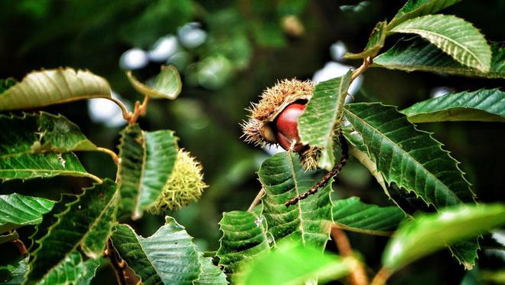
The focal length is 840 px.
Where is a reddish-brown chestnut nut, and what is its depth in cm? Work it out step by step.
Location: (289, 126)
Opposite edges: (288, 149), (291, 104)
Apparent span = sqrt((291 - 288)^2 + (149 - 104)^2) = 45 px
Actual span ≈ 2.6 cm
Distance = focal length * actual span / apparent span = 840 * 2.6 / 45 = 48.5 cm
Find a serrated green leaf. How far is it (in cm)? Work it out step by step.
Location: (412, 162)
Opposite edges: (352, 105), (477, 247)
Apparent span = sqrt((477 - 352)^2 + (247 - 105)^2) = 189 px
Actual span ≈ 10.4 cm
Distance = focal length * actual span / apparent span = 840 * 10.4 / 189 = 46.2 cm
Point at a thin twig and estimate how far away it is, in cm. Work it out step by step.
Location: (327, 175)
Opposite edges: (288, 206), (348, 145)
Apparent span = sqrt((348 - 288)^2 + (206 - 145)^2) = 86 px
Actual span ≈ 4.8 cm
Distance = focal length * actual span / apparent span = 840 * 4.8 / 86 = 46.9 cm
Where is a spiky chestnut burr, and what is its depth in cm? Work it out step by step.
Location: (272, 114)
Opposite edges: (276, 83), (305, 168)
Apparent span = sqrt((305 - 276)^2 + (168 - 83)^2) = 90 px
Actual span ≈ 5.4 cm
Distance = focal length * actual span / apparent span = 840 * 5.4 / 90 = 50.4 cm
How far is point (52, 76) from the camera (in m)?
0.41
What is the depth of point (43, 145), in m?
0.43
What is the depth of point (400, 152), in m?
0.46
